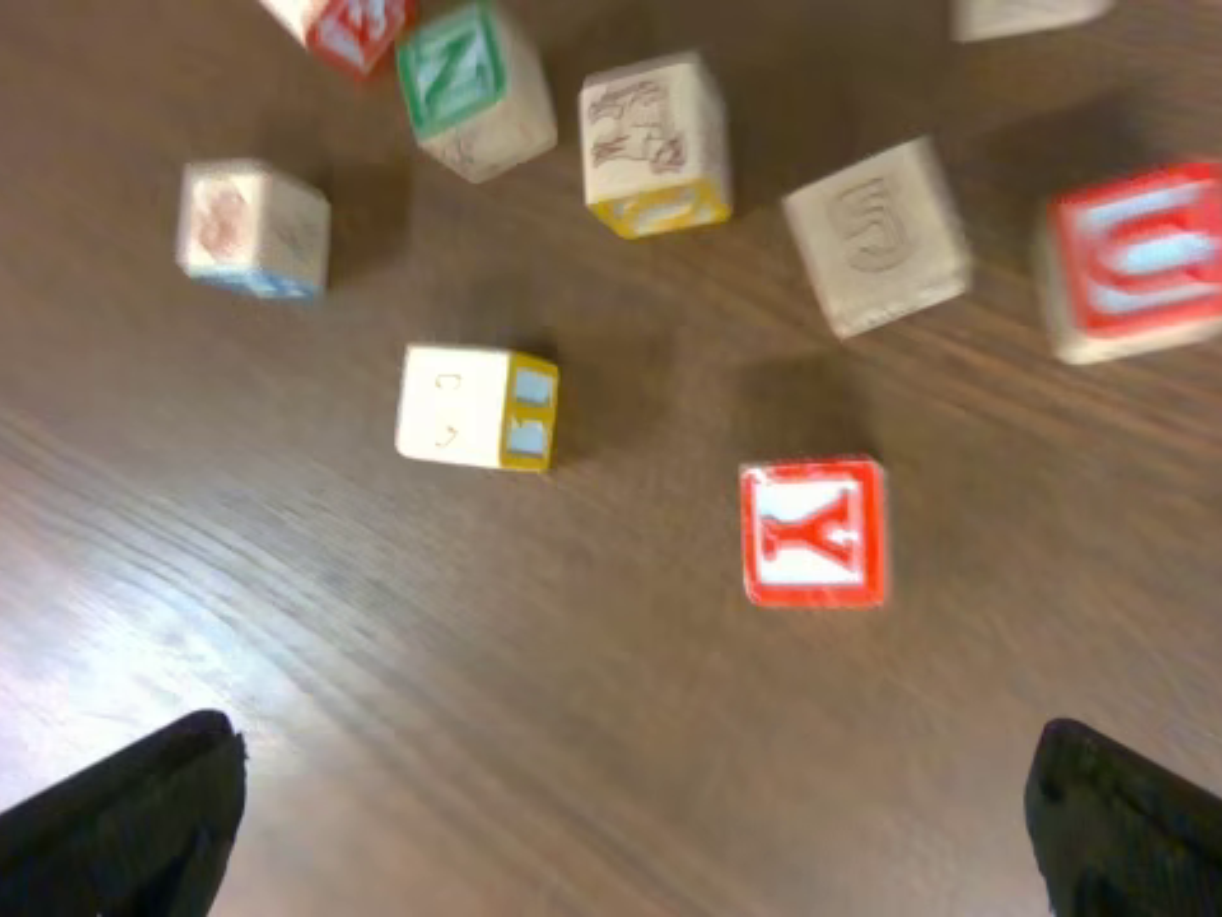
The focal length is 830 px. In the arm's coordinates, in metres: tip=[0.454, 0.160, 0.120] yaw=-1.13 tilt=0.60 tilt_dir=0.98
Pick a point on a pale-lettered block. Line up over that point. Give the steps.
Pale-lettered block: pixel (874, 220)
Spot straight below the gripper: (794, 626)
Error right in the picture ≈ 0.023 m
Error up in the picture ≈ 0.093 m
Picture right, in the arm's axes = (cos(yaw), sin(yaw)) = (cos(-1.13), sin(-1.13)) = (0.427, -0.904)
Picture up, in the arm's axes = (-sin(yaw), cos(yaw)) = (0.904, 0.427)
Move = error right × picture right + error up × picture up = 0.023 × (0.427, -0.904) + 0.093 × (0.904, 0.427) = (0.094, 0.019) m
Goal = tip + move = (0.454, 0.160) + (0.094, 0.019) = (0.548, 0.179) m
Length of the move = √(0.094² + 0.019²) = 0.096 m
Lined up already (within 0.02 m)? 0.096 ≥ 0.02, so no
